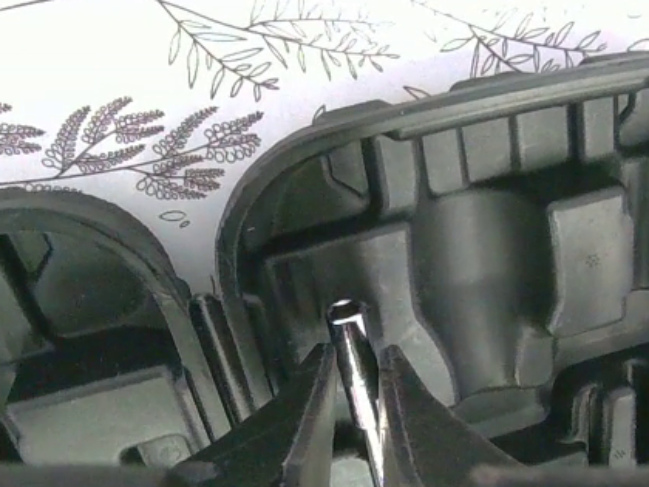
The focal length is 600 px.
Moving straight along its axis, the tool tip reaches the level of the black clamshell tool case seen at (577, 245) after 0.8 in.
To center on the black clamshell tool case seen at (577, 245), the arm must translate right.
